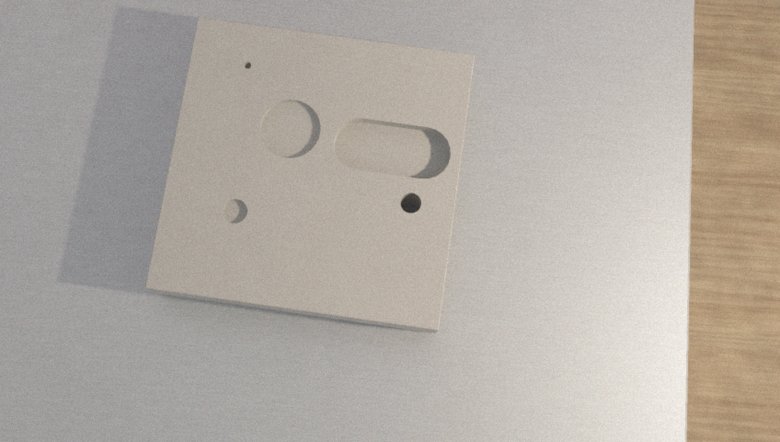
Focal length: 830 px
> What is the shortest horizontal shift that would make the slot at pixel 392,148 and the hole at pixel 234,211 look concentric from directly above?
113 mm
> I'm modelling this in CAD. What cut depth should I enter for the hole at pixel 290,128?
4 mm
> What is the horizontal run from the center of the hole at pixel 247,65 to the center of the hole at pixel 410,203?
147 mm
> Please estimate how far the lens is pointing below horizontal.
80 deg
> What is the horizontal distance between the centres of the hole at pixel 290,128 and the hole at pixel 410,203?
96 mm
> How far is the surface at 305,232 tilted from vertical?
90 deg
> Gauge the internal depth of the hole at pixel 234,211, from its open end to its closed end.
4 mm
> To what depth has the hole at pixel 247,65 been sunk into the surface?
5 mm
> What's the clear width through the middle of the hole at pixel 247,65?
5 mm
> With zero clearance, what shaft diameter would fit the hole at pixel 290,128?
41 mm
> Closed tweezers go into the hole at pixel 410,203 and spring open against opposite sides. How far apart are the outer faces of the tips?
14 mm
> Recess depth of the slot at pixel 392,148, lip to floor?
10 mm
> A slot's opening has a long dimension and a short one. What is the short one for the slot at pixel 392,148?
36 mm
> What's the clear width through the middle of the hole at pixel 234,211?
17 mm
